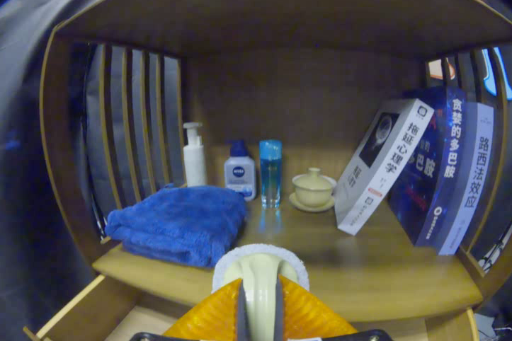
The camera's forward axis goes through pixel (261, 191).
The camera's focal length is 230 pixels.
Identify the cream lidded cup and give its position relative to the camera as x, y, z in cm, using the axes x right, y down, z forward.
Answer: 8.7, -0.6, 37.7
